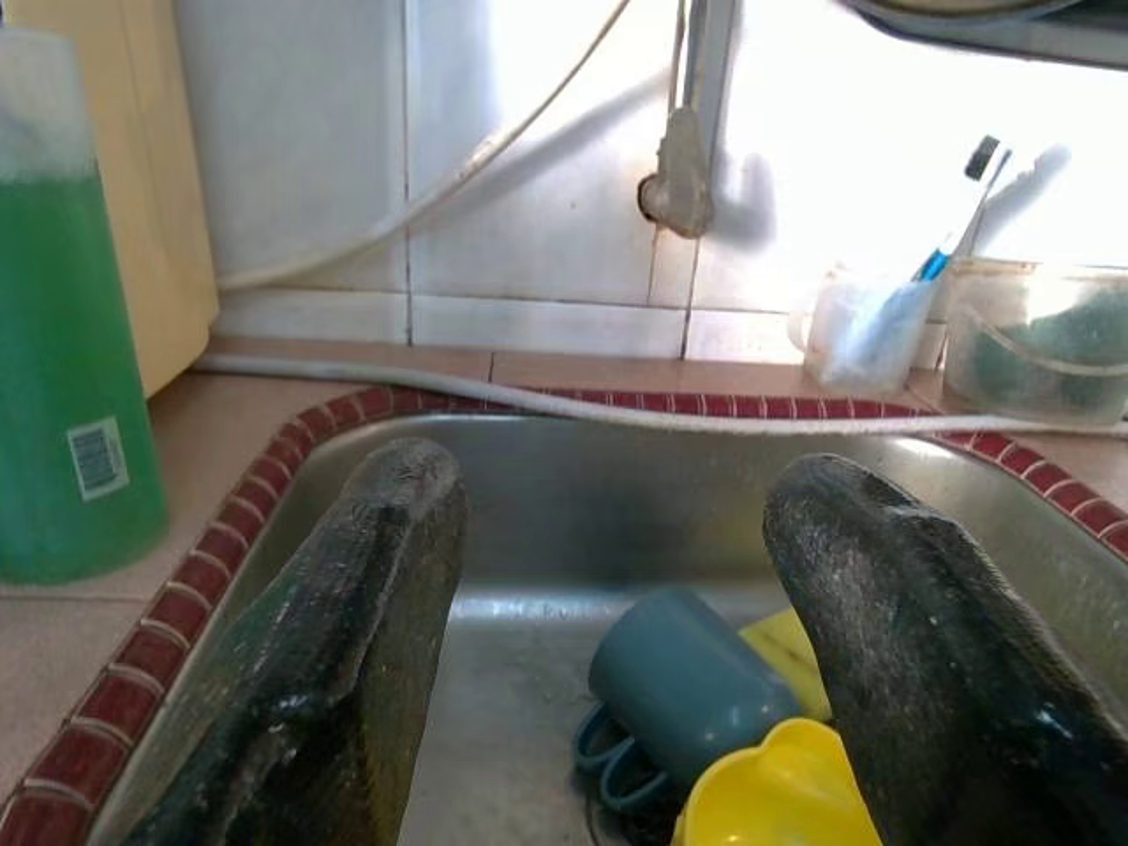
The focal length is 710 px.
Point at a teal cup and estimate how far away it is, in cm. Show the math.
Position in the image: (688, 697)
Edges: (575, 758), (742, 641)
Size in the image = sqrt((742 - 575)^2 + (758 - 641)^2) = 204 px
Physical size: about 10.7 cm
Depth = focal length * physical size / size in the image = 710 * 10.7 / 204 = 37.2 cm
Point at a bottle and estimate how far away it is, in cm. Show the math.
Position in the image: (83, 512)
Edges: (83, 101), (83, 577)
Size in the image = 577 - 101 = 476 px
Physical size: about 15.7 cm
Depth = focal length * physical size / size in the image = 710 * 15.7 / 476 = 23.4 cm
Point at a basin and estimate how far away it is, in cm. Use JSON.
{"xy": [593, 515], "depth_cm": 44.5}
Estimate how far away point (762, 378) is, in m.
0.482
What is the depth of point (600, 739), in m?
0.381
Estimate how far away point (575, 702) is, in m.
0.412
